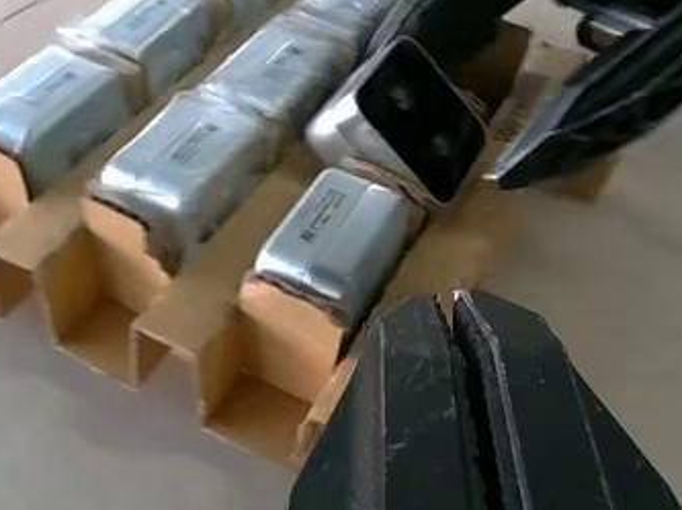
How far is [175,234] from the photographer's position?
195 mm

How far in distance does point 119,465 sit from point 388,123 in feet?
0.36

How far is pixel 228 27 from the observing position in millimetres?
268

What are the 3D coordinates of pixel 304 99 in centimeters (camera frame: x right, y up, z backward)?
(-1.0, 4.5, -23.3)

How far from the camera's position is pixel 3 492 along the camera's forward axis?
0.18 m

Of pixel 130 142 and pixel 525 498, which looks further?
pixel 130 142

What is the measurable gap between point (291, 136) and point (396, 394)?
0.540 feet

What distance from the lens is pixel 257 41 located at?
0.802 feet

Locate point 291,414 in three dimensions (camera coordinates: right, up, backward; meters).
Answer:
(-0.012, -0.040, -0.204)

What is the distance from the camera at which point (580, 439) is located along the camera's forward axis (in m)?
0.07

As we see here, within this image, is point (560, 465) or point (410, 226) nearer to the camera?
point (560, 465)

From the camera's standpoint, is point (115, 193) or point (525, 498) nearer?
point (525, 498)

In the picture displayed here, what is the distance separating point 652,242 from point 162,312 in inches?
6.70

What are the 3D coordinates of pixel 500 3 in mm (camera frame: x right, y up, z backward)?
(51, 79, -254)

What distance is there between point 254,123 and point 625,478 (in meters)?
0.17

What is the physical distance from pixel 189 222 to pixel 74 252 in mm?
31

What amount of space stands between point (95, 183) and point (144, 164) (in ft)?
0.04

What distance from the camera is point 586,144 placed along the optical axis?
0.20 metres

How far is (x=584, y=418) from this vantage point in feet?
0.22

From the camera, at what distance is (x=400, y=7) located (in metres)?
0.25

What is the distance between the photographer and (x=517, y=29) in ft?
0.89
